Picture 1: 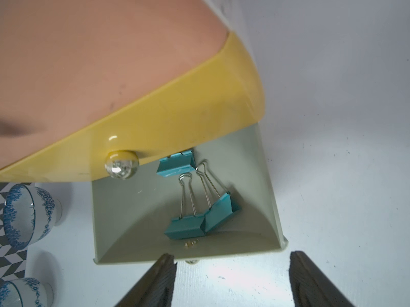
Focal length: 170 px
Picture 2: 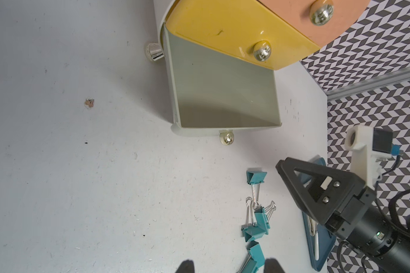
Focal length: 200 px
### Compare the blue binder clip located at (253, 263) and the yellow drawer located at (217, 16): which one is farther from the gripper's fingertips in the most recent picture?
blue binder clip

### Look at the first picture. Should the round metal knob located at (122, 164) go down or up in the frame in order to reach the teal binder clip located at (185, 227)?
down

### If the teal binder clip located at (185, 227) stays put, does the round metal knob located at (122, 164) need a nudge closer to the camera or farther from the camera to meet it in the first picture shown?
farther

